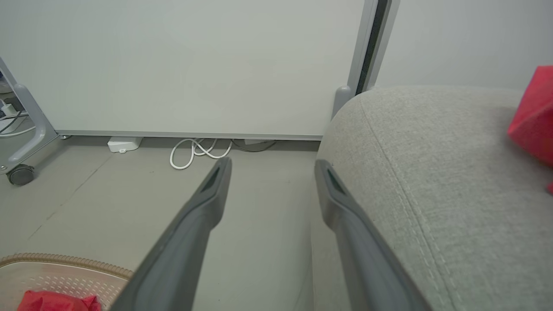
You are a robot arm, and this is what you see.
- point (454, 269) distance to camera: 4 inches
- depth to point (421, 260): 5 inches
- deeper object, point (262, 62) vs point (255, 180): point (255, 180)
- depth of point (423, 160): 7 inches
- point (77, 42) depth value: 20 inches
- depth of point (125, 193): 23 inches
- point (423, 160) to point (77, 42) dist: 30 inches
